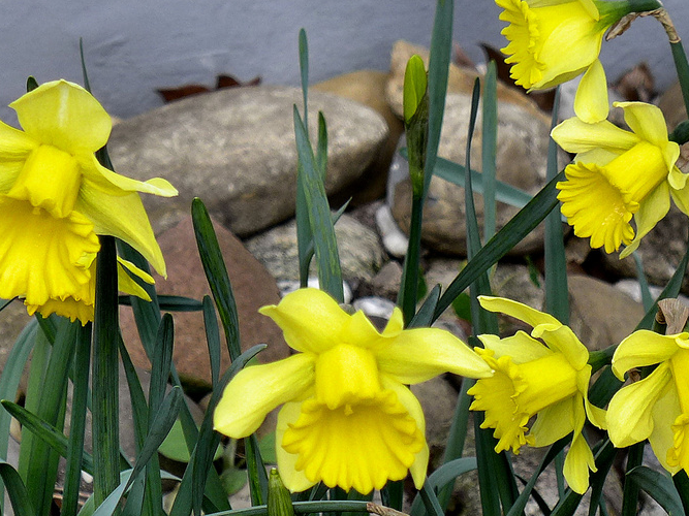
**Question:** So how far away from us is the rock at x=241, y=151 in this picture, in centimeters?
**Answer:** 69 centimeters

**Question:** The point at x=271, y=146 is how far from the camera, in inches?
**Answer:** 28 inches

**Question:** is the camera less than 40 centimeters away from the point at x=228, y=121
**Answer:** nope

